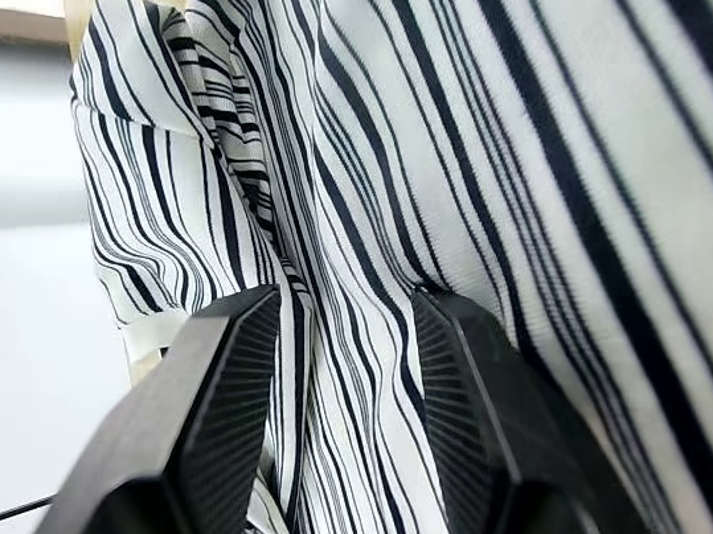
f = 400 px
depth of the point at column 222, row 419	2.6in
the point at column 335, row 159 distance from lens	4.5in
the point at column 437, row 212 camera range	3.6in
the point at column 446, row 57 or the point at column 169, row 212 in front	the point at column 446, row 57
